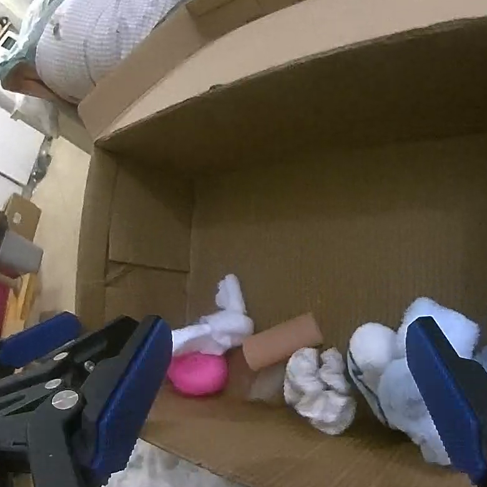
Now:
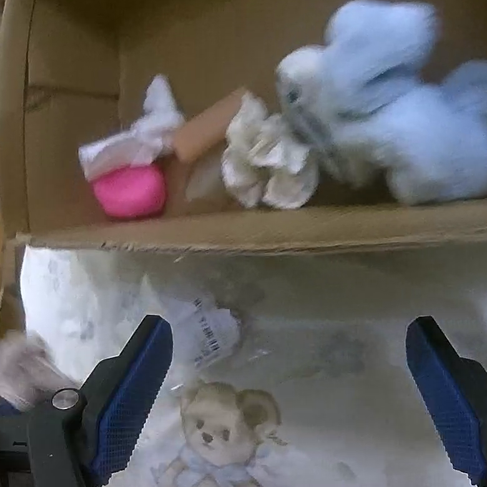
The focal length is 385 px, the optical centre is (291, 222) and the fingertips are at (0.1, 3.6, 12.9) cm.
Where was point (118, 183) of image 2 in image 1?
[188, 366]
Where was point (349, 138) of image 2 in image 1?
[396, 423]
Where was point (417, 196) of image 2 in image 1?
[434, 461]
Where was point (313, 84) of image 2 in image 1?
[374, 372]
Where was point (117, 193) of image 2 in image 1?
[185, 374]
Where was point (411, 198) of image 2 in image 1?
[429, 460]
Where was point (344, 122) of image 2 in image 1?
[393, 410]
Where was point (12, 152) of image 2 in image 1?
[91, 327]
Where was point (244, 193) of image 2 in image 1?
[298, 405]
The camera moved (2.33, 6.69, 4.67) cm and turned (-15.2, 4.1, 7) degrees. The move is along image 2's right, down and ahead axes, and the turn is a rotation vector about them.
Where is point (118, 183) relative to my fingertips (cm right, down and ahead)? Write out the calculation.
Same point in image 1: (188, 366)
Lens distortion: too large to triangulate
Estimated depth ≈ 22.0 cm
Right of the camera ≈ -10.7 cm
Down from the camera ≈ -2.4 cm
Offset = (right, down, depth) - fingertips = (-10.7, -2.4, 22.0) - (0.1, 3.6, 12.9) = (-10.8, -6.0, 9.1) cm
Between the fingers? no
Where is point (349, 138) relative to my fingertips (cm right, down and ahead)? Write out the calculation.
Same point in image 1: (396, 423)
Lens distortion: too large to triangulate
Estimated depth ≈ 12.1 cm
Right of the camera = (x - centre x) * depth / focal length = (349 - 291) * 12.1 / 385 = 1.8 cm
Down from the camera = (y - centre y) * depth / focal length = (138 - 222) * 12.1 / 385 = -2.6 cm
Offset = (right, down, depth) - fingertips = (1.8, -2.6, 12.1) - (0.1, 3.6, 12.9) = (1.7, -6.2, -0.8) cm
Between the fingers? no
